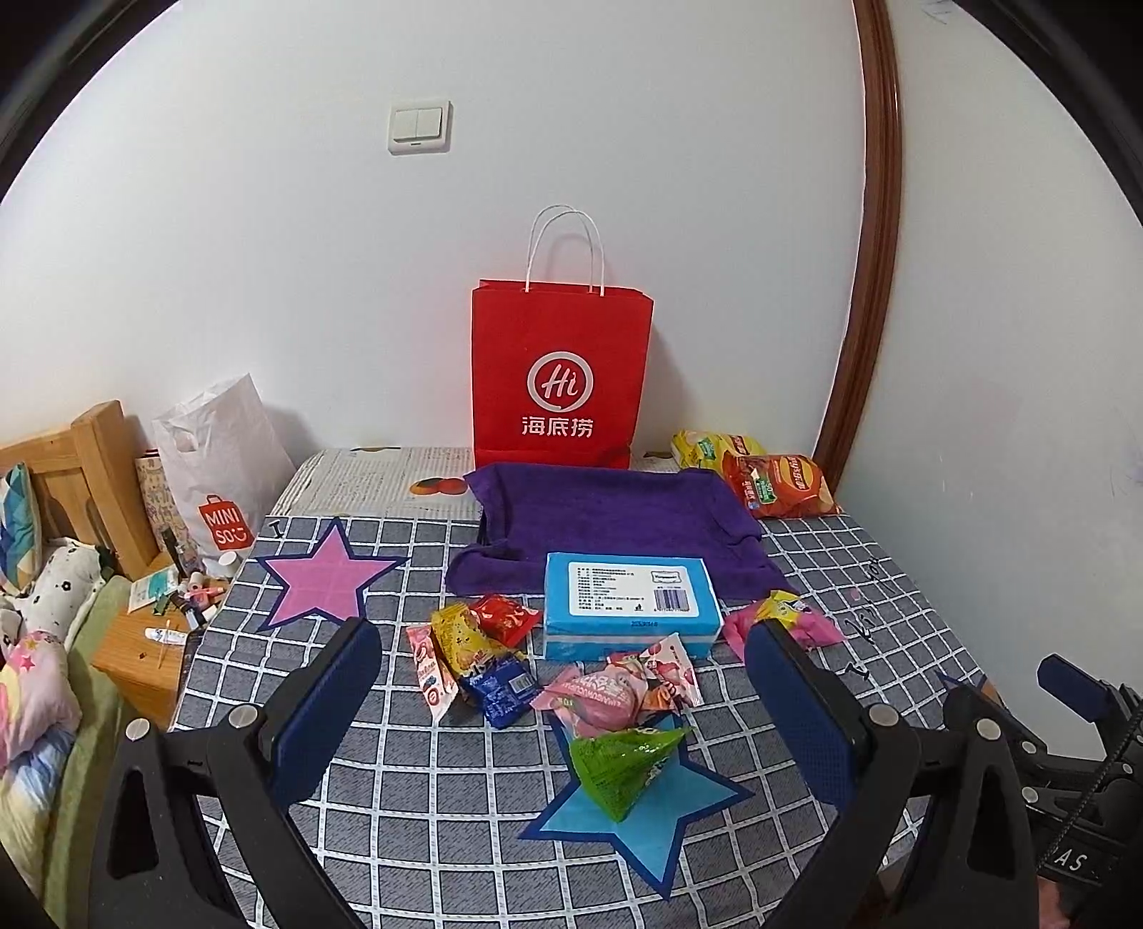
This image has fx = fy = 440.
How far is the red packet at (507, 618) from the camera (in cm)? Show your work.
Actual size ≈ 5.6 cm
Edges: (479, 599), (527, 632)
Size in the image = √((527 - 479)² + (632 - 599)²) = 58 px
Depth = focal length · actual size / size in the image = 440 · 5.6 / 58 = 42.5 cm
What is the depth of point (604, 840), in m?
0.237
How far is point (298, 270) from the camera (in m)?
0.513
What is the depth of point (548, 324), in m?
0.507
